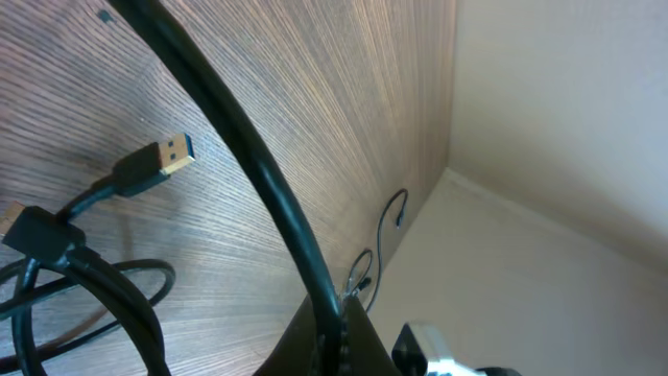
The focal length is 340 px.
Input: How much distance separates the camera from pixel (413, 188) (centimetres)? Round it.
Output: Depth: 77cm.
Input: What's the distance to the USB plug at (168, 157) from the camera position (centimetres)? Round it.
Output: It's roughly 13cm from the lens.
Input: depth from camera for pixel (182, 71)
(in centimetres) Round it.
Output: I'd estimate 6cm.
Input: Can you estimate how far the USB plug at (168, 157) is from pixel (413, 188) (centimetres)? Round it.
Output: About 69cm, straight-line.
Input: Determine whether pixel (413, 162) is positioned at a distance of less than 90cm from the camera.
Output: Yes.
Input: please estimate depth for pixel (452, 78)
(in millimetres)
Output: About 596mm.
